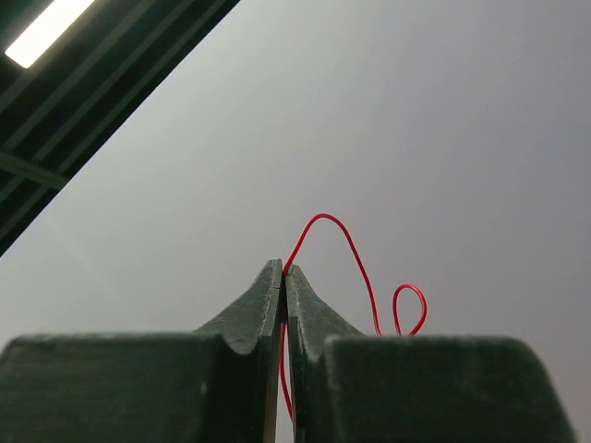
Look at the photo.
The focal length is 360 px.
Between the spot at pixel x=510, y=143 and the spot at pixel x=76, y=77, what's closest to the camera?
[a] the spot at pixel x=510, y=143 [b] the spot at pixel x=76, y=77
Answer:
a
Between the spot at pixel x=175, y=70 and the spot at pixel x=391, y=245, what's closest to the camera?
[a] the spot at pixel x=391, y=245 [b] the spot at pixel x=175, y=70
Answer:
a
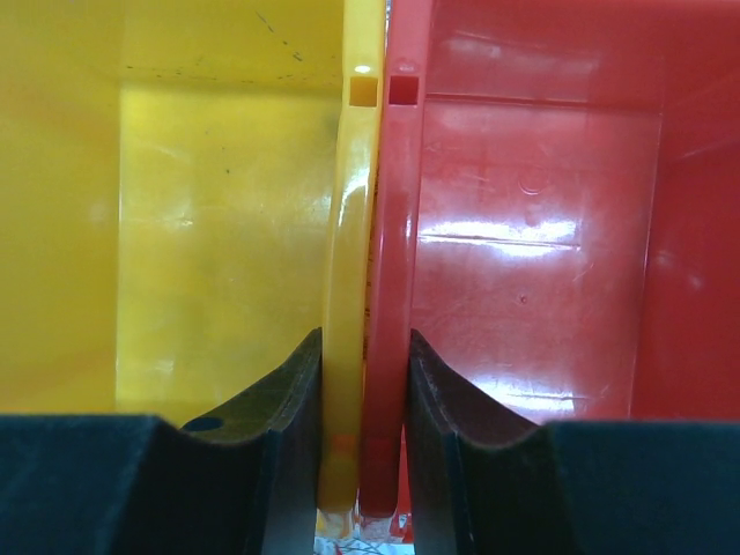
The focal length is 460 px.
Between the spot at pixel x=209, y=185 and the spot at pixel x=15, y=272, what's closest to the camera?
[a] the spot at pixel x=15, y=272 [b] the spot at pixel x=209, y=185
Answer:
a
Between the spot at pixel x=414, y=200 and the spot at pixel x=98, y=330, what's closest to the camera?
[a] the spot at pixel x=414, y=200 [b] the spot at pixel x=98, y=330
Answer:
a
